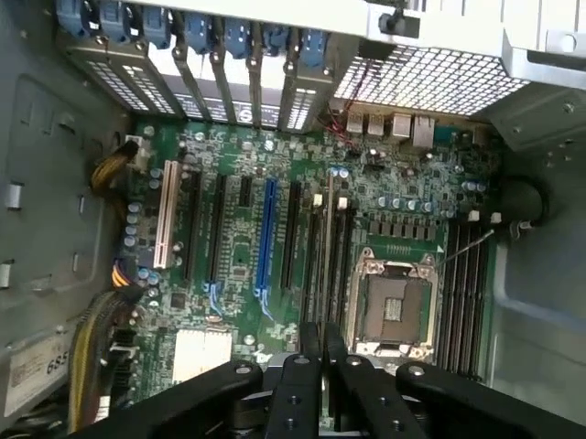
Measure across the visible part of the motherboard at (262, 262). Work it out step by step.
Physical span ~ 26.6 cm
Edge pixels: (119, 260), (442, 265)
Apparent span = sqrt((442 - 119)**2 + (265 - 260)**2) = 323 px
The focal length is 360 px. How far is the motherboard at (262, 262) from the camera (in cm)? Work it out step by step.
Depth = focal length * physical span / apparent span = 360 * 26.6 / 323 = 29.6 cm
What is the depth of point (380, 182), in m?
0.32
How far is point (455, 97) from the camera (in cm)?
25.0
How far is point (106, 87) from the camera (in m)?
0.24
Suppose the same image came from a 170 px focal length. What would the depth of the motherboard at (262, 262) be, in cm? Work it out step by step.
Depth = focal length * physical span / apparent span = 170 * 26.6 / 323 = 14.0 cm
